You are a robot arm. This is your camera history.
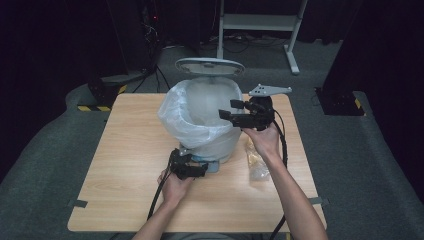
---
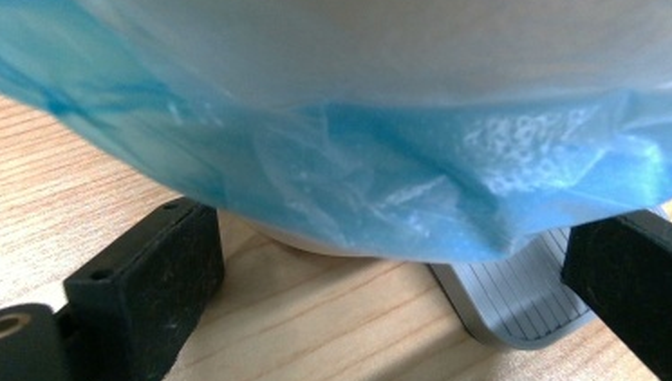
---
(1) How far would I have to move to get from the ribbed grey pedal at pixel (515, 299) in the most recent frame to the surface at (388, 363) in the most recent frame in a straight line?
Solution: 3.6 cm
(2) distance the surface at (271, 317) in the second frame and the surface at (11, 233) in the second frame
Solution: 6.9 cm
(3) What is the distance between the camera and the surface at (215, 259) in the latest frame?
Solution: 9.3 cm
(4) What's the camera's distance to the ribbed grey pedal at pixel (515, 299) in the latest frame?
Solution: 9.7 cm
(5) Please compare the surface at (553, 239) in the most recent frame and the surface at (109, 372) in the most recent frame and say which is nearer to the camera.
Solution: the surface at (109, 372) in the most recent frame
